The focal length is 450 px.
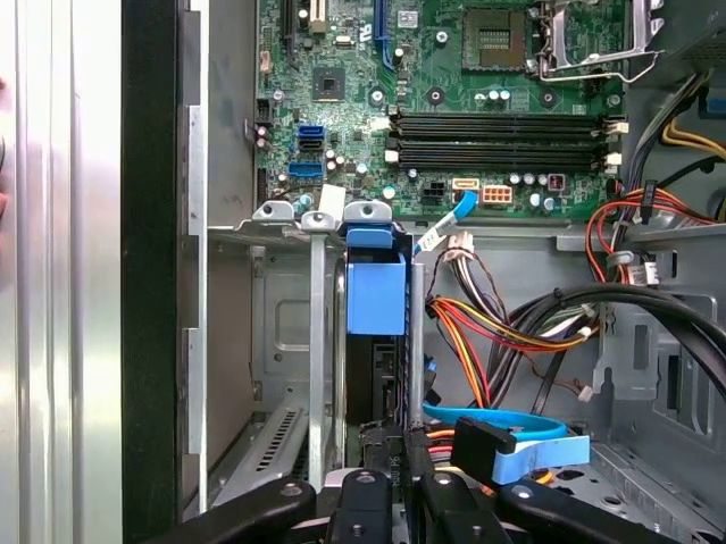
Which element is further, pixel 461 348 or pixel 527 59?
pixel 527 59

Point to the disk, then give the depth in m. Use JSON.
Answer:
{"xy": [375, 295], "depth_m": 0.165}

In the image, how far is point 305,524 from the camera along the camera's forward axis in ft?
0.335

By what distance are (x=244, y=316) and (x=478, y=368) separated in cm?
15.2

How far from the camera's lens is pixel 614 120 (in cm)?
28.4

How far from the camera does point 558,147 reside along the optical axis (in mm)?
296

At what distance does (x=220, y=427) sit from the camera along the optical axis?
23.1 cm

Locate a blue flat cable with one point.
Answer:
[545,454]

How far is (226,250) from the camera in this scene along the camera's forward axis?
0.836 feet

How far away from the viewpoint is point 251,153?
30.1 centimetres

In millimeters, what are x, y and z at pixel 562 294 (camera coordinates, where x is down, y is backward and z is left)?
(13, -260, -116)

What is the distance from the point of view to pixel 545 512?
0.096 m

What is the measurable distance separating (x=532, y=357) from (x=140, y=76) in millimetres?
285

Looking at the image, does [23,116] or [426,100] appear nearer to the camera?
[426,100]

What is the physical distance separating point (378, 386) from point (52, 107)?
1.056 feet

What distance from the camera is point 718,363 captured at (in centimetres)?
19.4

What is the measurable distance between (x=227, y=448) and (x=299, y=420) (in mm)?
55

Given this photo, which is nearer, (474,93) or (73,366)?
(474,93)

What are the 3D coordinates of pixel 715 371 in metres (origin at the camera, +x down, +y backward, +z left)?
(0.044, -0.193, -0.154)
